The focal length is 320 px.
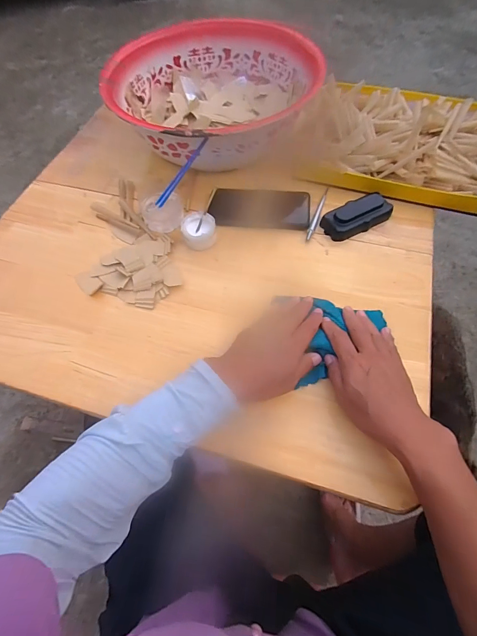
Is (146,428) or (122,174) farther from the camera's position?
(122,174)

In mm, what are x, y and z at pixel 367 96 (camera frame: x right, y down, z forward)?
(230, -395, 566)

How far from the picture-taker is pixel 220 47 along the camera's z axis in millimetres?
619

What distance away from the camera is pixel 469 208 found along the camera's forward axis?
0.472 m

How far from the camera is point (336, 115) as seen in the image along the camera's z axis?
539 millimetres

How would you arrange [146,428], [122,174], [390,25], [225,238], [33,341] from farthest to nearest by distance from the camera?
[390,25] → [122,174] → [225,238] → [33,341] → [146,428]

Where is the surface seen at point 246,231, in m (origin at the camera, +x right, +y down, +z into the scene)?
(0.013, -0.135, 0.496)

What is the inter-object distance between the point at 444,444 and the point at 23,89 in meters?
2.287

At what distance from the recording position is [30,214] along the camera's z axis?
0.528 m

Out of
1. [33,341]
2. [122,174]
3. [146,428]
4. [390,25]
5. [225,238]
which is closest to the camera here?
[146,428]

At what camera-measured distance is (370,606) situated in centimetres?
40.6

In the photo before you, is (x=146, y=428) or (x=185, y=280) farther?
(x=185, y=280)

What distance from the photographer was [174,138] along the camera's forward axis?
473 mm

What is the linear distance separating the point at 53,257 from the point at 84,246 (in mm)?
50

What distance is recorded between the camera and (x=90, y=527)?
266 mm

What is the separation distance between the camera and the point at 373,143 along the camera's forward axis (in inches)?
19.83

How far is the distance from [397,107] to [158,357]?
1.902 feet

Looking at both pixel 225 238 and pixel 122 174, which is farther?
pixel 122 174

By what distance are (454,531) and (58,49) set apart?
2.459m

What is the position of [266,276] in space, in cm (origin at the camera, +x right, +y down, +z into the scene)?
(4.0, -5.9, 45.6)

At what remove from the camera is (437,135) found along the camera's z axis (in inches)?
20.72

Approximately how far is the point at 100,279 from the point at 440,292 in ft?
3.473
